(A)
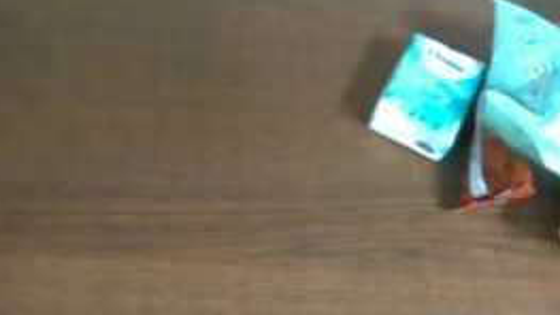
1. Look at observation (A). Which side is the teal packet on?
right
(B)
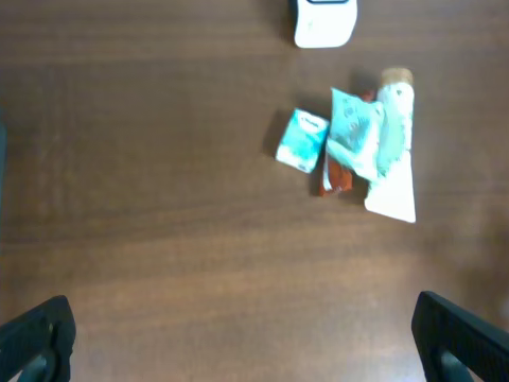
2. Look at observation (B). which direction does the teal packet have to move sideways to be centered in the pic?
left
